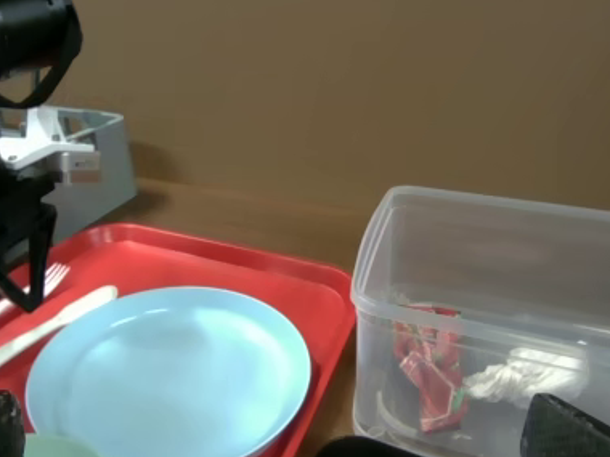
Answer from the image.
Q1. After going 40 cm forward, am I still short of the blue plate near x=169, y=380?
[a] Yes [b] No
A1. [b] No

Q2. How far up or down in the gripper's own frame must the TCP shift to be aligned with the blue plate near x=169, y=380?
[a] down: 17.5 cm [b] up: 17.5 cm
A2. [a] down: 17.5 cm

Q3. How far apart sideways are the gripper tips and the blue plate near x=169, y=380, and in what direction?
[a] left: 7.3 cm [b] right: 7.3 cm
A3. [a] left: 7.3 cm

